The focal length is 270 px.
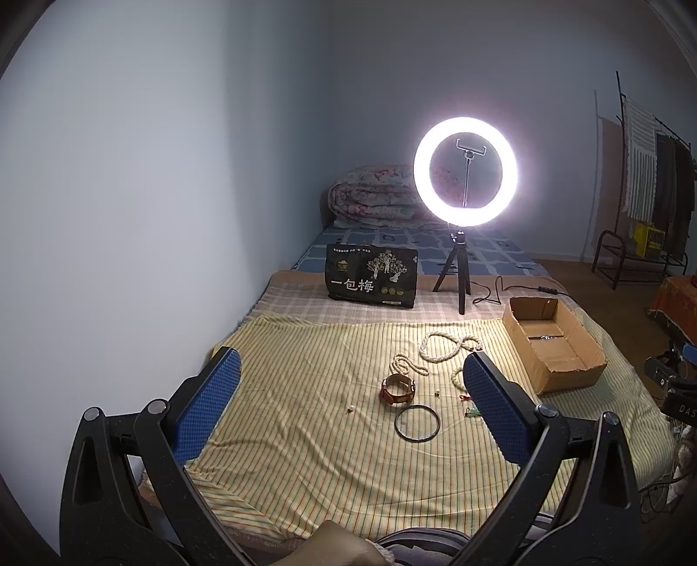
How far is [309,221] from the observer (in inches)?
46.67

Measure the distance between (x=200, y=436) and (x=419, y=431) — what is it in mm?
369

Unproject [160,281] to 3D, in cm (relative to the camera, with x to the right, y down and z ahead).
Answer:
(-31.3, 1.2, 36.6)

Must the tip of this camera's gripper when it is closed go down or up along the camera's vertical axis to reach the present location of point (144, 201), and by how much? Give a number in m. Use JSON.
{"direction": "up", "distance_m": 0.149}

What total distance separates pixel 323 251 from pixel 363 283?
1.609 ft

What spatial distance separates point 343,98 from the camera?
1.525 meters

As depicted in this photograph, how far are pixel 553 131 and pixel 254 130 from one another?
82.48 inches

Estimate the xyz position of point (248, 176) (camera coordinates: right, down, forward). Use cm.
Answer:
(-26.2, -25.8, 63.5)

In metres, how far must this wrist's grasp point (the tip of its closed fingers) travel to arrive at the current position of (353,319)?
0.506

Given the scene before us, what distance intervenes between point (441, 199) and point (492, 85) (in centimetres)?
159.0

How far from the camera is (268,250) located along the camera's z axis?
0.796 meters

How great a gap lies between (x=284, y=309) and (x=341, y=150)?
1384 mm

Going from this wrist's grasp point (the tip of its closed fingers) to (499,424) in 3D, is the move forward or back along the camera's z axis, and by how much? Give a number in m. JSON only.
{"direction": "back", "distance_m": 0.060}

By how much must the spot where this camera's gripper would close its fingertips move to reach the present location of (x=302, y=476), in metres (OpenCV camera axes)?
(-0.063, 0.238, 0.154)

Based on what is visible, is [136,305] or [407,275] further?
[407,275]

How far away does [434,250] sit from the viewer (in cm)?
111.2

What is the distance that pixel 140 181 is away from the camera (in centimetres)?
30.0

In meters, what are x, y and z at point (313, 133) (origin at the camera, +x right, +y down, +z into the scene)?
(-0.168, -0.675, 1.150)

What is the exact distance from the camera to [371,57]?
4.481ft

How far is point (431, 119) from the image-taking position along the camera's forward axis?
1.512 metres

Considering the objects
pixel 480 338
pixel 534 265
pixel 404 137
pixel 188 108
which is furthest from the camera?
pixel 404 137

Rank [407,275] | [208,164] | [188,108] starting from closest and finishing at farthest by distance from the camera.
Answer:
[188,108], [208,164], [407,275]

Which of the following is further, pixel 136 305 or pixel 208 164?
pixel 208 164

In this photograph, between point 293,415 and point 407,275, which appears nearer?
point 293,415

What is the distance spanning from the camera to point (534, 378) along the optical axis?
0.379 m

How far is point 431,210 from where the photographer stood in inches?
23.42

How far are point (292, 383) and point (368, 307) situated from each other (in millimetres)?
300
